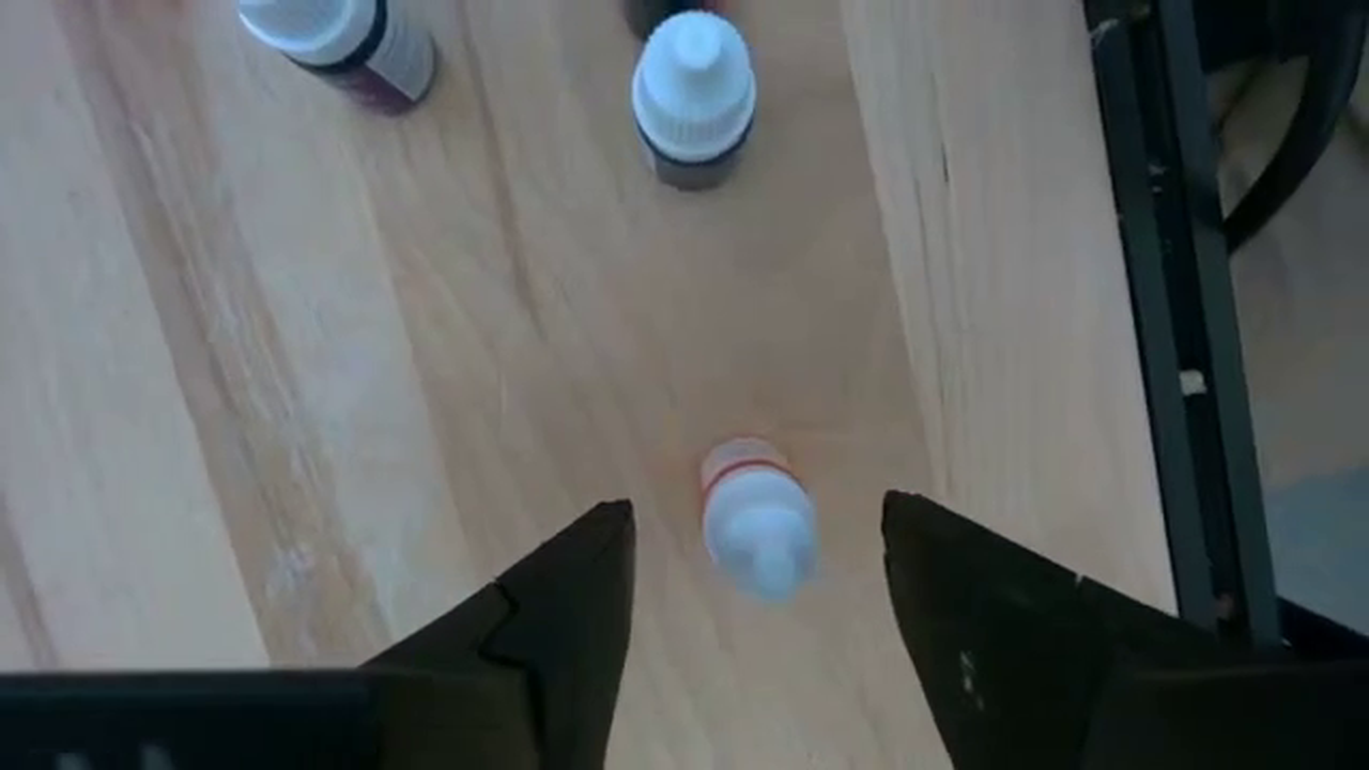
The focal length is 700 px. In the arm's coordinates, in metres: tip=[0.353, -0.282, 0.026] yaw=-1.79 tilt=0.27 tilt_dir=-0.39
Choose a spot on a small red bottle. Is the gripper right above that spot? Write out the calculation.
Small red bottle: at (754, 514)
Where the gripper would land: (753, 513)
Gap right in the picture ≈ -0.001 m
Gap up in the picture ≈ 0.002 m
Picture right, in the arm's axes = (cos(yaw), sin(yaw)) = (cos(-1.79), sin(-1.79)) = (-0.217, -0.976)
Picture up, in the arm's axes = (-sin(yaw), cos(yaw)) = (0.976, -0.217)
Move = gap right × picture right + gap up × picture up = -0.001 × (-0.217, -0.976) + 0.002 × (0.976, -0.217) = (0.002, 0.001) m
Target = tip + move = (0.353, -0.282) + (0.002, 0.001) = (0.355, -0.281) m
Distance to move = √(0.002² + 0.001²) = 0.002 m
Lined up (within 0.02 m)? 0.002 < 0.02, so yes
